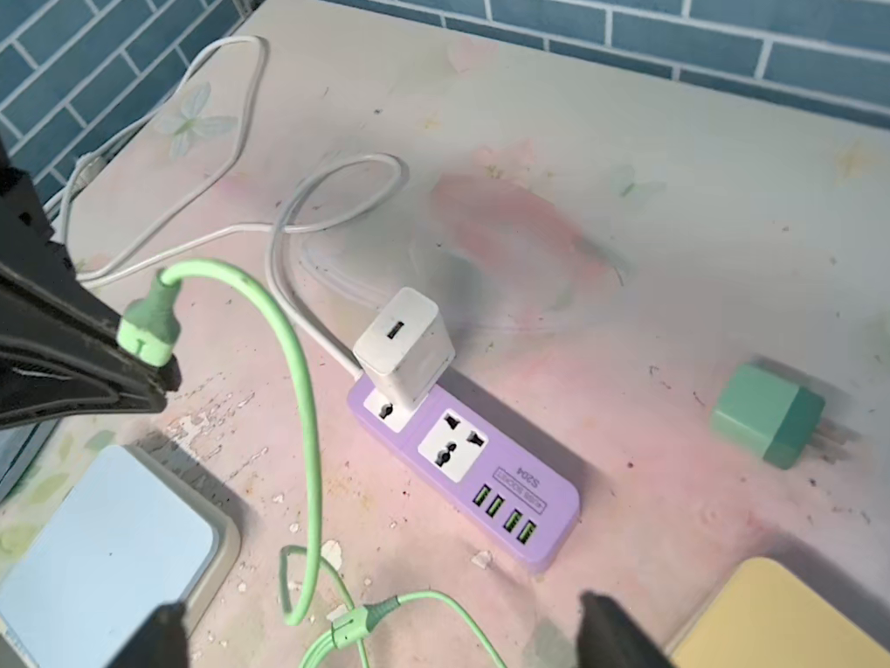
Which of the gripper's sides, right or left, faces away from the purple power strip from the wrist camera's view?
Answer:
left
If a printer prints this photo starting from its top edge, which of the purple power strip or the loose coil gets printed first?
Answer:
the purple power strip
